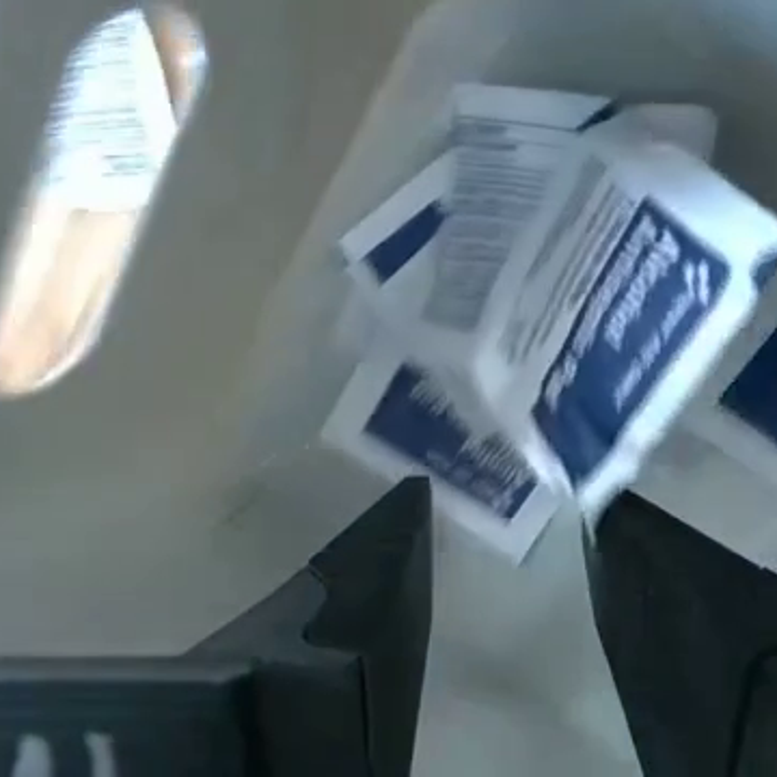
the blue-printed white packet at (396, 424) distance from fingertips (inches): 1.9
